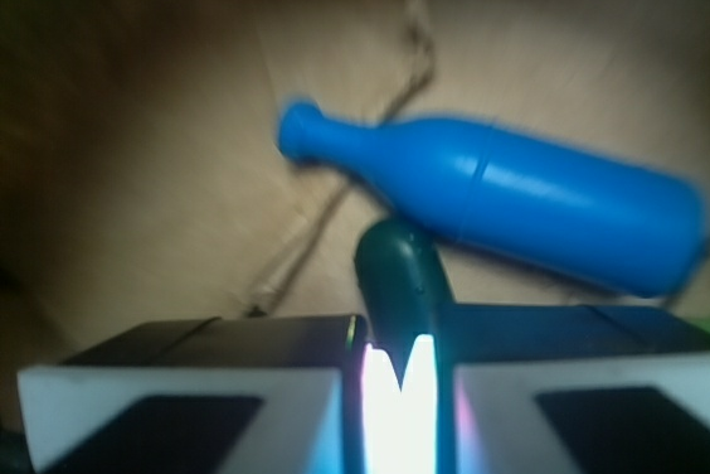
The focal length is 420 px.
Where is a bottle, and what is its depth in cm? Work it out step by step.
Pixel: (599, 221)
Endpoints: (280, 130), (702, 250)
Span in pixels = √((702 − 280)² + (250 − 130)²) = 439 px
Physical span ≈ 11.0 cm
Distance from the camera = focal length × physical span / span in pixels = 420 × 11.0 / 439 = 10.5 cm
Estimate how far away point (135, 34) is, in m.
0.14
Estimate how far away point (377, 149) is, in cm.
11.0
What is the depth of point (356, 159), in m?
0.11
